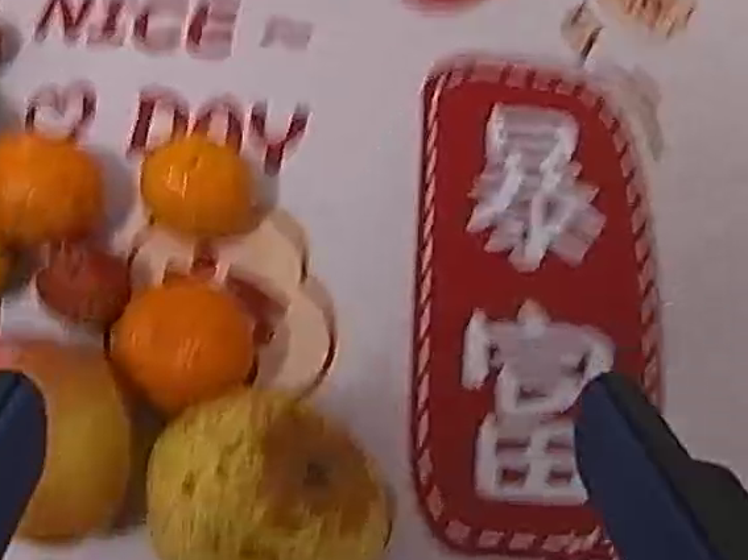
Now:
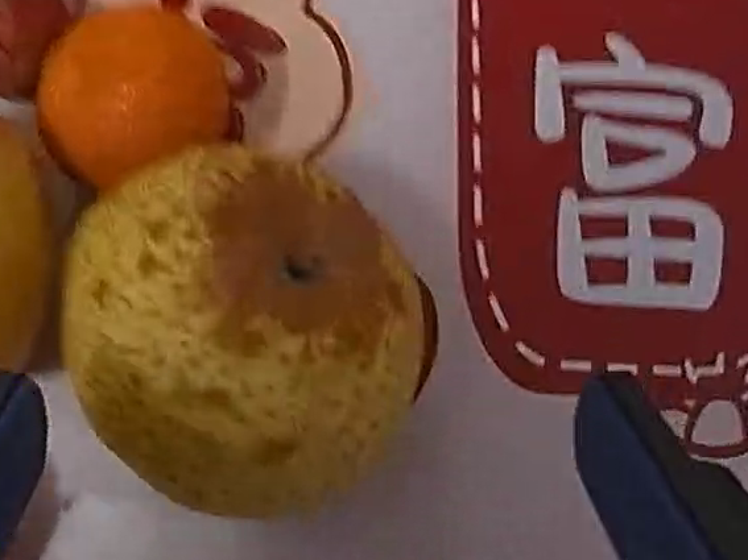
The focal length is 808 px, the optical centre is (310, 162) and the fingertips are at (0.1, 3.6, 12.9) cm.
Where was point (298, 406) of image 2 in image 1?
out of view
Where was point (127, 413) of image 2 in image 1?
out of view
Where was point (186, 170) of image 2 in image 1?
[244, 411]
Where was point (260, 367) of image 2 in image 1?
[296, 537]
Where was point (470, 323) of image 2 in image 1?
[416, 512]
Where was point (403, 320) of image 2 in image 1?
[377, 509]
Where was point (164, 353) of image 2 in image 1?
[235, 527]
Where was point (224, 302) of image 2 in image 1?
[272, 495]
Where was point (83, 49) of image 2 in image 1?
[156, 313]
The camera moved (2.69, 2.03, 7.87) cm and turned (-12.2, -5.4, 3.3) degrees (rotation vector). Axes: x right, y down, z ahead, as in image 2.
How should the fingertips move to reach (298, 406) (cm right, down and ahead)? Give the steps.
In image 1: out of view, so can't triangulate
Estimated depth ≈ 12.3 cm
Right of the camera ≈ -0.2 cm
Down from the camera ≈ 3.9 cm
Offset = (right, down, depth) − fingertips = (-0.2, 3.9, 12.3) − (0.1, 3.6, 12.9) = (-0.3, 0.3, -0.6) cm
If I closed now, would that point be between the fingertips? yes
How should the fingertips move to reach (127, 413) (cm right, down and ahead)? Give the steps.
In image 1: out of view, so can't triangulate
Estimated depth ≈ 12.8 cm
Right of the camera ≈ -3.1 cm
Down from the camera ≈ 4.2 cm
Offset = (right, down, depth) − fingertips = (-3.1, 4.2, 12.8) − (0.1, 3.6, 12.9) = (-3.2, 0.6, -0.1) cm
If I closed now, would that point be between the fingertips? maybe
